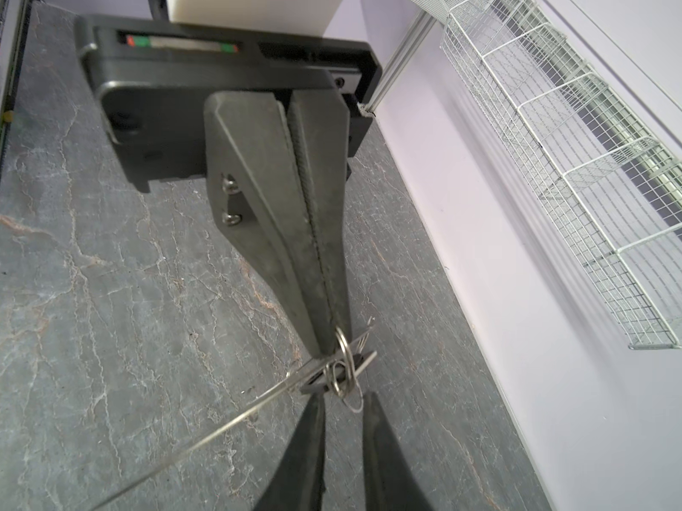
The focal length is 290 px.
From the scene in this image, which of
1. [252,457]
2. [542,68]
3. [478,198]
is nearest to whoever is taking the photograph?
[252,457]

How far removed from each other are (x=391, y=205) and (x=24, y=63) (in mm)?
638

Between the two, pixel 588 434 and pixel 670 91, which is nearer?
pixel 670 91

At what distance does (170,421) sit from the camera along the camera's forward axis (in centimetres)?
29.8

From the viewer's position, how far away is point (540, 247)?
1.804 feet

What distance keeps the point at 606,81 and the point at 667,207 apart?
0.666 ft

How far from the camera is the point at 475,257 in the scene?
0.647 meters

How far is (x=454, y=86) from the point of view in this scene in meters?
0.674

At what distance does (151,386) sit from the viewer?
303 mm

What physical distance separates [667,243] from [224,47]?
1.961 feet

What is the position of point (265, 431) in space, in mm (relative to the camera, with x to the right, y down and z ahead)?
(-87, 189, 339)

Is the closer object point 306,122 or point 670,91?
point 306,122

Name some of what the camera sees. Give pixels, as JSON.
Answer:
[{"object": "small silver wire split ring", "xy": [344, 367]}]

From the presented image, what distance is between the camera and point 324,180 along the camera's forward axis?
93 mm

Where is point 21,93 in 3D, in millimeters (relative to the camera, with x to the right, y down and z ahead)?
(-408, -193, 362)

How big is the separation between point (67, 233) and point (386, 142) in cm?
71.1

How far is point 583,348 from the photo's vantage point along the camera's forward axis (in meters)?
0.504

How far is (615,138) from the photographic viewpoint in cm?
44.2
